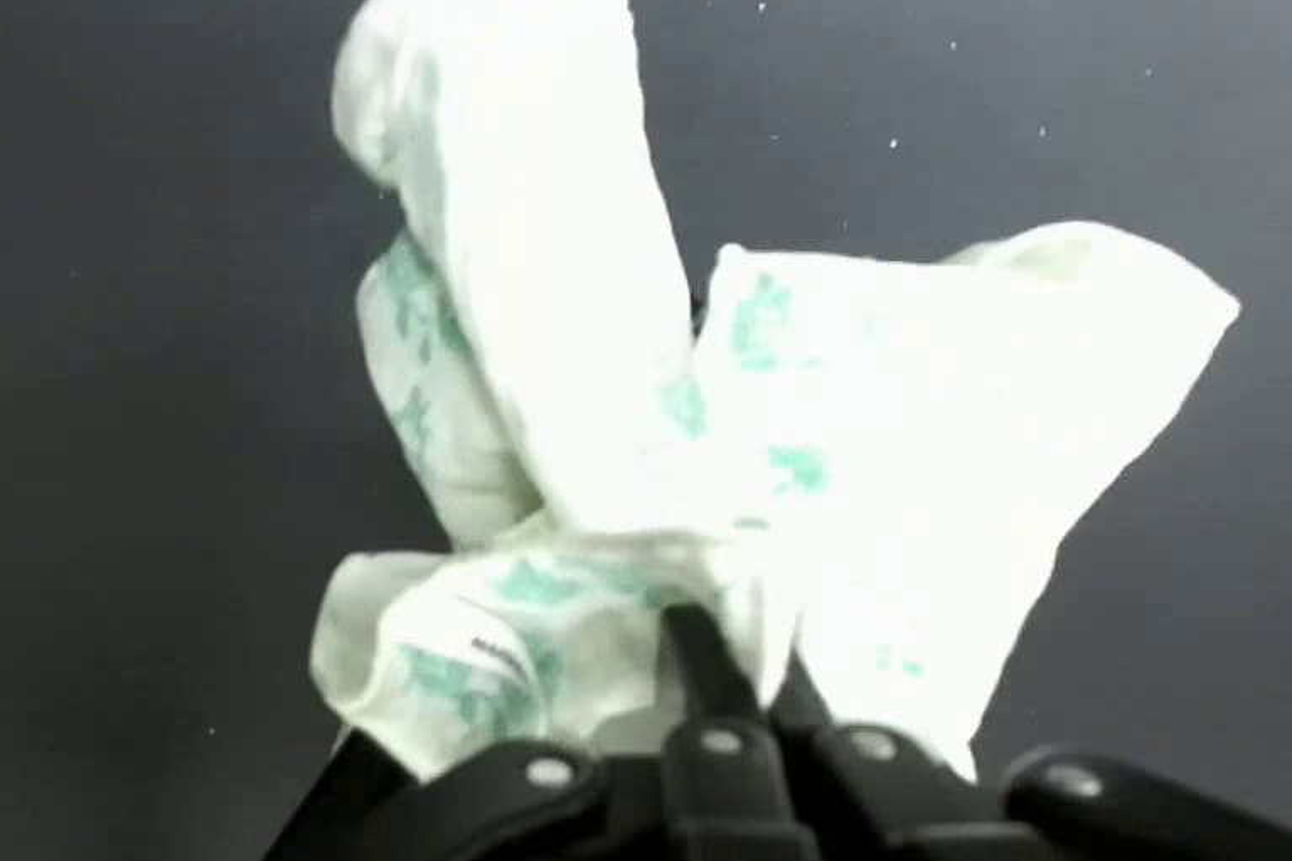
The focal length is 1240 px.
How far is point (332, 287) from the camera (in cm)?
36.7
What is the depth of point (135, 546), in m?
0.388
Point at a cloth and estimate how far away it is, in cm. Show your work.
Position in the image: (824, 470)
Opposite edges: (358, 297), (1019, 624)
Span in pixels = √((1019 − 358)² + (624 − 297)²) = 737 px
True span ≈ 10.3 cm
Distance from the camera = focal length × true span ÷ span in pixels = 1240 × 10.3 ÷ 737 = 17.3 cm
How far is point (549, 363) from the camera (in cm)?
16.3
